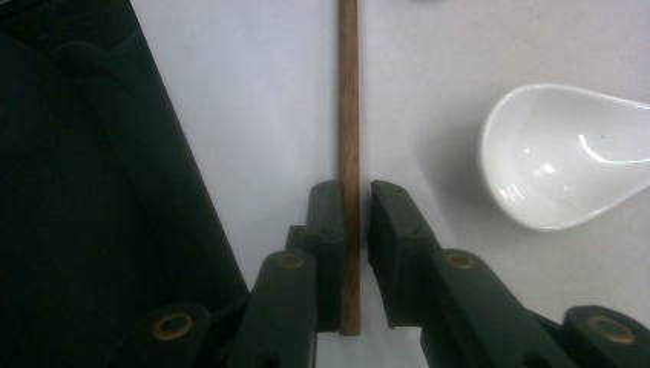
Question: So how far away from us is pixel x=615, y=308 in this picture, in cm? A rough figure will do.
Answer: 11 cm

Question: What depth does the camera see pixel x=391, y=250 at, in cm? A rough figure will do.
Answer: 7 cm

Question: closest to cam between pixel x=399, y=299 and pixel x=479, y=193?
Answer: pixel x=399, y=299

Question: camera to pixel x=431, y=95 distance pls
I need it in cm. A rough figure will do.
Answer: 11 cm

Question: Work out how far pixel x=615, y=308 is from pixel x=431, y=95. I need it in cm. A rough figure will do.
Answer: 9 cm

